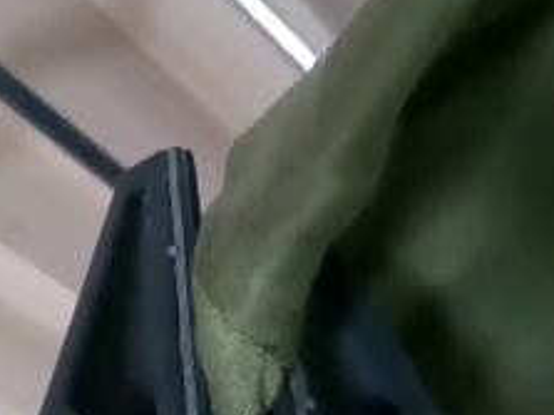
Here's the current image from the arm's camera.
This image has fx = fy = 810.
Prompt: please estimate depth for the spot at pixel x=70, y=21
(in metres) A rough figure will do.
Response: 0.81 metres.

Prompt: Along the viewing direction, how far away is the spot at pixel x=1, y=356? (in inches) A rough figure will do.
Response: 41 inches.

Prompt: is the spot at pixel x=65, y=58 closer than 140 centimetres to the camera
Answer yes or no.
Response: Yes.

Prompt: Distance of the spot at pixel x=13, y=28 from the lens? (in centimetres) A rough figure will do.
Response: 78 centimetres.

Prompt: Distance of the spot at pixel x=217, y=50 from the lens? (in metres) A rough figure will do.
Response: 0.87 metres.

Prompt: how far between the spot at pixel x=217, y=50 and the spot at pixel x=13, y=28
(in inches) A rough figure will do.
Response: 8 inches.

